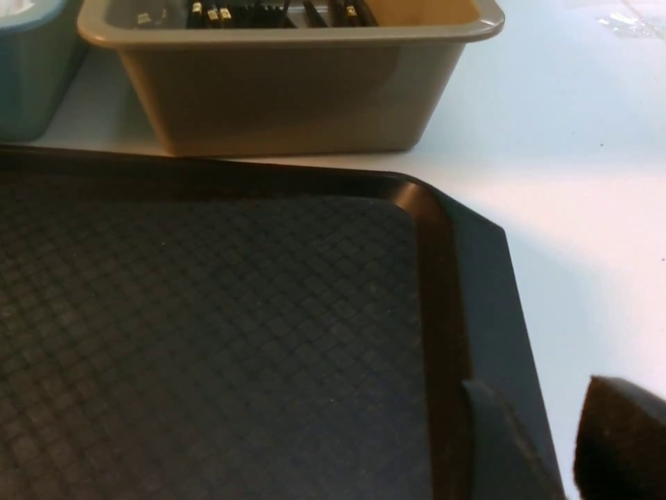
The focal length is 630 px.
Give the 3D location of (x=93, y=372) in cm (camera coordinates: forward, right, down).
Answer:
(26.5, -10.2, 5.2)

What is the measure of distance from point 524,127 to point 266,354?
0.277m

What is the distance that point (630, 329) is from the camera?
1.035ft

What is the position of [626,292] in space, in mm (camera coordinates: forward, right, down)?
(335, 153, 22)

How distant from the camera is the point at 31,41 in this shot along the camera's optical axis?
354 mm

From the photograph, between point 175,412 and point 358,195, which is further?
point 358,195

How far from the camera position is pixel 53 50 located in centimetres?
38.9

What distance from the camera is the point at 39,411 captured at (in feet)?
0.819

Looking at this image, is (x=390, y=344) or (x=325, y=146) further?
(x=325, y=146)

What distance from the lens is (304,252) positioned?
1.081ft

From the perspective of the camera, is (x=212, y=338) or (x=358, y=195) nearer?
(x=212, y=338)

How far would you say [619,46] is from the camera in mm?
552

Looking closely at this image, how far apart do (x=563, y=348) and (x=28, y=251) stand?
0.886 ft

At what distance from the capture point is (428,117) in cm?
41.0

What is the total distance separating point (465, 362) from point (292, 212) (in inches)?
5.57

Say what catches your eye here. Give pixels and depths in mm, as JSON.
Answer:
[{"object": "tray", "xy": [300, 324], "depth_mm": 291}]

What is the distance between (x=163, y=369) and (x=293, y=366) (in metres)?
0.056

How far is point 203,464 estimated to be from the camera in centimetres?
23.5
